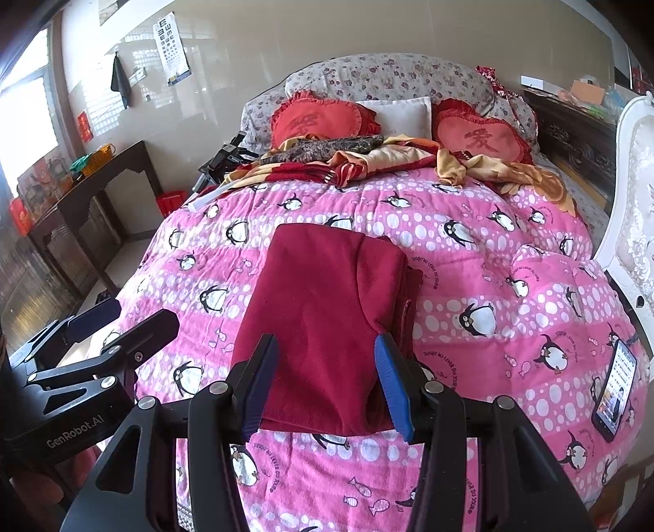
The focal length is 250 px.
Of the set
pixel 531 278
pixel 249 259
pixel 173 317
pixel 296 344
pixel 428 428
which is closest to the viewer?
pixel 428 428

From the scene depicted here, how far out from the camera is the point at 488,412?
6.2 centimetres

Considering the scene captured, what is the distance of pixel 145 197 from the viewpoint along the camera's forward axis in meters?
1.583

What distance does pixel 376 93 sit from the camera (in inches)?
30.51

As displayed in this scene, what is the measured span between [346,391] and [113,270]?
7.531 ft

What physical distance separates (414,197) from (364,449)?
37.6 centimetres

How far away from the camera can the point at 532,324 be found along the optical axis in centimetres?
24.4

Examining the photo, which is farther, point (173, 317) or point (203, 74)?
point (203, 74)

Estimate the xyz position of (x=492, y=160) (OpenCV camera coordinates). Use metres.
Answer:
(0.392, -0.274, 0.461)

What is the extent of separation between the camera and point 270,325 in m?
0.251

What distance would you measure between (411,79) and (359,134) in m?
0.392

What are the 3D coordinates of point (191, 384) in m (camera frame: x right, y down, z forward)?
(-0.177, 0.143, 0.271)

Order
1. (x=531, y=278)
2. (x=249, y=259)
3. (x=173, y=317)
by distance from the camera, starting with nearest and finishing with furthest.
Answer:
(x=173, y=317)
(x=531, y=278)
(x=249, y=259)

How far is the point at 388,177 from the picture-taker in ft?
1.534

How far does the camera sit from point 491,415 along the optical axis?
60 millimetres

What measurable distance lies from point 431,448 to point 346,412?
0.447ft

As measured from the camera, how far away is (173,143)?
1.280 metres

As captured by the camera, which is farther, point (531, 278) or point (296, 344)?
point (531, 278)

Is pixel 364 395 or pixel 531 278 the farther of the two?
pixel 531 278

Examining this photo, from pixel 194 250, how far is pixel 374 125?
65.1 centimetres

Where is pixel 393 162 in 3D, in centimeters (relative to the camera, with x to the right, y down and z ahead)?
(13.2, -22.7, 45.9)

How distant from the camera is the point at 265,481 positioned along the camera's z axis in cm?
18.5

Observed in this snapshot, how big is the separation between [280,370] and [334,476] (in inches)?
4.71
